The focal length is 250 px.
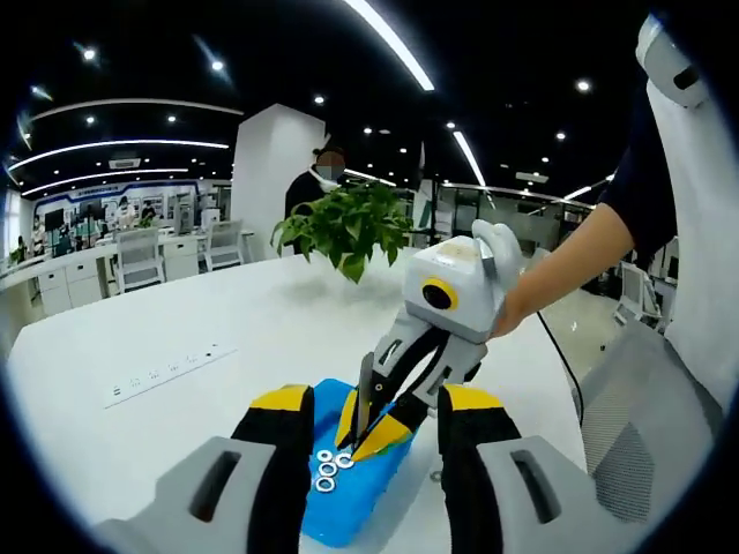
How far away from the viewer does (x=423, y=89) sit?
6.890 ft

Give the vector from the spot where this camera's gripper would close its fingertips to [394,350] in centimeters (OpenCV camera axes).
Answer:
(1.3, 0.1, 7.7)

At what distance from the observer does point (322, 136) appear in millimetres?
3356

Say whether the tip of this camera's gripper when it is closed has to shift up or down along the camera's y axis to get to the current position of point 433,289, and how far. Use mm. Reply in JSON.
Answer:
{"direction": "up", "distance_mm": 51}

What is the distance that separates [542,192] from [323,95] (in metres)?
5.16

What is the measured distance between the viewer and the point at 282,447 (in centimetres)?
5.8

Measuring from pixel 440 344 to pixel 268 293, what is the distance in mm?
613

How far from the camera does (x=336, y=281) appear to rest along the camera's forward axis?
0.86 meters

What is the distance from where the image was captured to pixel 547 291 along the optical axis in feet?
0.66

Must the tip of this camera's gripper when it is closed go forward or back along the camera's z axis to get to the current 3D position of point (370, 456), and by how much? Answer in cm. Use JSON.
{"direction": "forward", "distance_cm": 2.3}

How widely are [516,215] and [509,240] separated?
595.1 cm

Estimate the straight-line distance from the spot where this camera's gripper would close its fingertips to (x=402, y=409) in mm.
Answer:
56

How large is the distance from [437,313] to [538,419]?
259 mm

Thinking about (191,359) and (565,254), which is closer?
(565,254)

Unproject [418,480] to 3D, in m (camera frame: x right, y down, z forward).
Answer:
(0.044, 0.203, 0.178)

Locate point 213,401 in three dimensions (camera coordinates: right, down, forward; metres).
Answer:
(-0.221, 0.168, 0.247)

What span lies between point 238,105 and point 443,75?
2991 millimetres

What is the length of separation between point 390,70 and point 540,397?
3310mm

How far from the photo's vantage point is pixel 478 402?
8.3 centimetres

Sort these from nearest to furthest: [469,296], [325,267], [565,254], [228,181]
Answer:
[469,296] < [565,254] < [325,267] < [228,181]

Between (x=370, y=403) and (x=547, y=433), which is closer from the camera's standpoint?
(x=370, y=403)

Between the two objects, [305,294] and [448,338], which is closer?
[448,338]

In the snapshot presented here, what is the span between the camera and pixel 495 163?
4614 millimetres

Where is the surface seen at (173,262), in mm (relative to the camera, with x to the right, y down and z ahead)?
(-1983, -152, 1802)

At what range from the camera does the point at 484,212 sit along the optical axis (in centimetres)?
522.5

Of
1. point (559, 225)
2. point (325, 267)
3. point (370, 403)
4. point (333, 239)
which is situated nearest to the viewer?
point (370, 403)

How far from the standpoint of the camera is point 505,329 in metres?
0.21
